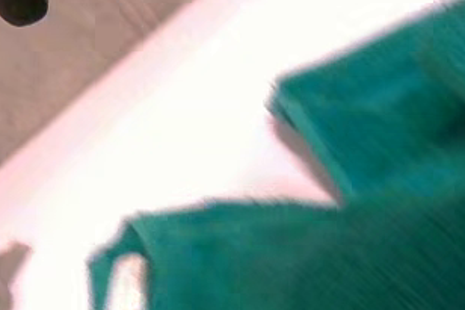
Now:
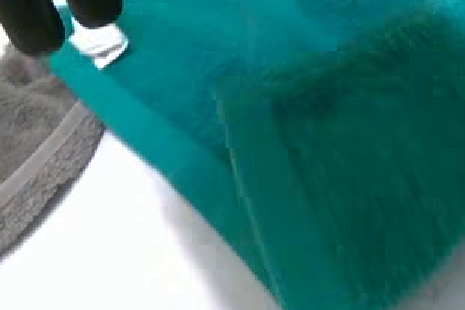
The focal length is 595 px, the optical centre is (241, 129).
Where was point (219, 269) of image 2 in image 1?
out of view
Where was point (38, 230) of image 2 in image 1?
out of view
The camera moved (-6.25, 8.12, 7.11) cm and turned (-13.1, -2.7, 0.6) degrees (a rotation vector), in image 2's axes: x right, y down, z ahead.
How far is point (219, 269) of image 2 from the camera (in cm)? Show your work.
In image 1: out of view, so can't triangulate
Estimated depth ~ 20.2 cm
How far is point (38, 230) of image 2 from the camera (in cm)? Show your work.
In image 1: out of view, so can't triangulate
Estimated depth ~ 28.8 cm
